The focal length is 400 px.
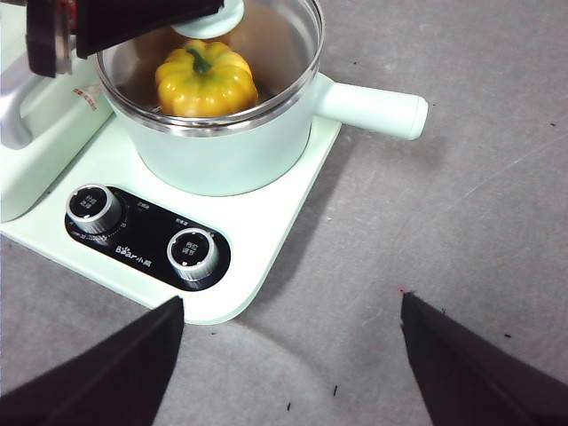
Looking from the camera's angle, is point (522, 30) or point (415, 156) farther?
point (522, 30)

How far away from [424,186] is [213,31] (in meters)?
0.247

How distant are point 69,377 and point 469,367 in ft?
0.259

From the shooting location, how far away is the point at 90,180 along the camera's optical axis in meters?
0.327

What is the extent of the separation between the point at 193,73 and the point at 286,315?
21.0 cm

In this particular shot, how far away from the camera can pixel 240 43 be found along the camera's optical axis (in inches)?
13.39

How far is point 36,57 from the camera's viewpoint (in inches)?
7.45

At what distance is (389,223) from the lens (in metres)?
0.377

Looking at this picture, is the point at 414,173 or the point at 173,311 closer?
the point at 173,311

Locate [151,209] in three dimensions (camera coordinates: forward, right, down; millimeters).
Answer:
(315, -110, -2)

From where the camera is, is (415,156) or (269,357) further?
(415,156)

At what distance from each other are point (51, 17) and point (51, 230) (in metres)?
0.178

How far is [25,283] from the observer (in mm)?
344

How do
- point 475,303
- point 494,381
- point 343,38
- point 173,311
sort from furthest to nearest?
point 343,38, point 475,303, point 173,311, point 494,381

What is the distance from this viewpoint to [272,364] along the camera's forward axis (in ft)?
1.042

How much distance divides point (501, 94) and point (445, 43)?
0.311ft

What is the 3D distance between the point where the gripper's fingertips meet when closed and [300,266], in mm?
233

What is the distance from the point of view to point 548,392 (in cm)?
7.0

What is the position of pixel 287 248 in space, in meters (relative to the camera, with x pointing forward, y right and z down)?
(0.363, -0.004, 0.034)

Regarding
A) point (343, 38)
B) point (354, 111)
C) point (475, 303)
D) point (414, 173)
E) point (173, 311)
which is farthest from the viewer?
point (343, 38)

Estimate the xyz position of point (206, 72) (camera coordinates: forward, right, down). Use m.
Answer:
(0.316, -0.067, -0.110)

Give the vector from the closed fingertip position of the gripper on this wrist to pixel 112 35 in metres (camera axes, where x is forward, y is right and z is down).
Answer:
(0.081, -0.092, -0.119)

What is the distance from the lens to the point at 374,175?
402mm

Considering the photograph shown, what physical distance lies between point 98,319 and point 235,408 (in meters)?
0.134

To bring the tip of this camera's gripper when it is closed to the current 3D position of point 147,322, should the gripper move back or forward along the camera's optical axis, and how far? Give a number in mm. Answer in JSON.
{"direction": "back", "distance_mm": 21}

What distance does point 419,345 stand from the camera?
105 millimetres

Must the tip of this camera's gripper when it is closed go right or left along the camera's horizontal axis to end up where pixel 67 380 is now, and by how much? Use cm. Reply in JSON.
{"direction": "left", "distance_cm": 4.4}
